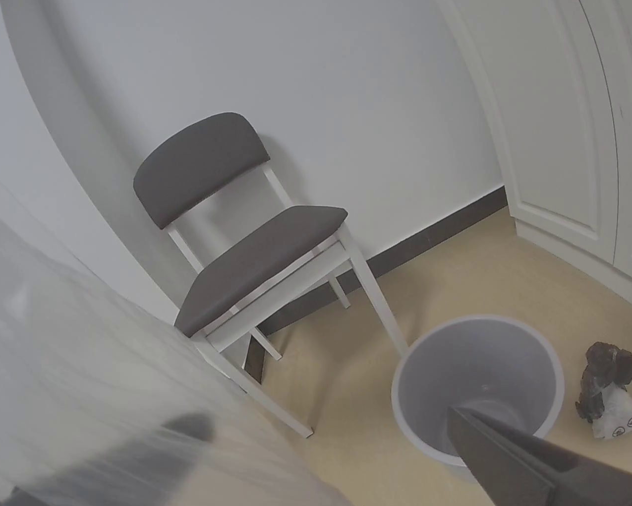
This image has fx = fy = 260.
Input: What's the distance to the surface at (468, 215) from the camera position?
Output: 0.953 m
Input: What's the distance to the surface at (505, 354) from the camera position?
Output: 0.327 m
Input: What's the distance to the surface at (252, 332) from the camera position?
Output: 0.851 m
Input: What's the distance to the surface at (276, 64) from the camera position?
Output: 0.720 m
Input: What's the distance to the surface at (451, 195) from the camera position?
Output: 0.924 m
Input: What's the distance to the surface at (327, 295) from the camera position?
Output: 1.025 m
